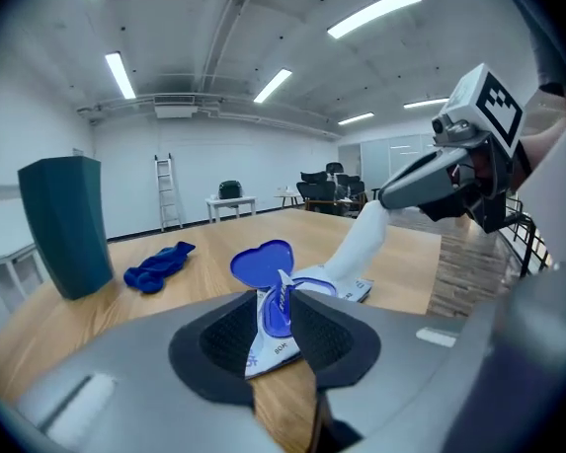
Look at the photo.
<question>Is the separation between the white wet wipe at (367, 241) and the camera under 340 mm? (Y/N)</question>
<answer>Y</answer>
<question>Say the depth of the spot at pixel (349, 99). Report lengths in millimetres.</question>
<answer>around 3749 mm</answer>
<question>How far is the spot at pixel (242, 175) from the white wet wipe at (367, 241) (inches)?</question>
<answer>around 166.4 in</answer>
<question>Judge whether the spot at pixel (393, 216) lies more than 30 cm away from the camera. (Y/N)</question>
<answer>N</answer>
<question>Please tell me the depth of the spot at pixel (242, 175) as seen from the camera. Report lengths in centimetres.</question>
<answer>around 392.8 cm</answer>
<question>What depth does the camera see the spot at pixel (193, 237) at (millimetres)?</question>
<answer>around 514 mm</answer>
